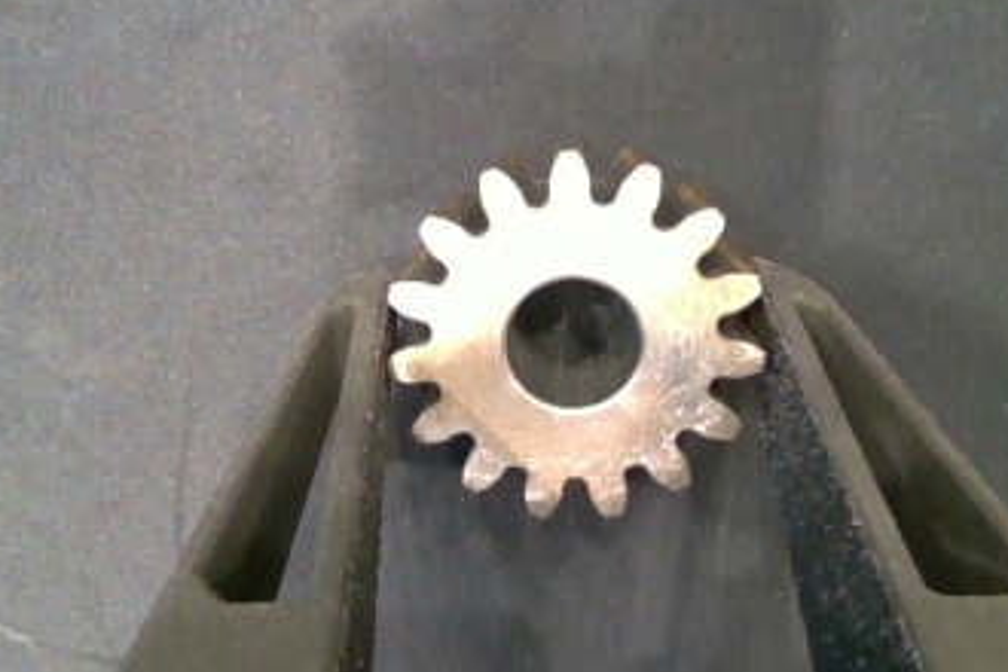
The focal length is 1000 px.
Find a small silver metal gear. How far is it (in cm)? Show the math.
Position in the image: (578, 236)
Edge pixels: (569, 150), (583, 483)
Span in pixels = sqrt((583 - 569)^2 + (483 - 150)^2) = 333 px
Real span ≈ 3.9 cm
Distance from the camera = focal length * real span / span in pixels = 1000 * 3.9 / 333 = 11.7 cm
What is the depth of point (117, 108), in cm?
13.5
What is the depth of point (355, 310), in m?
0.113
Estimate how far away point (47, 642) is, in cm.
15.9
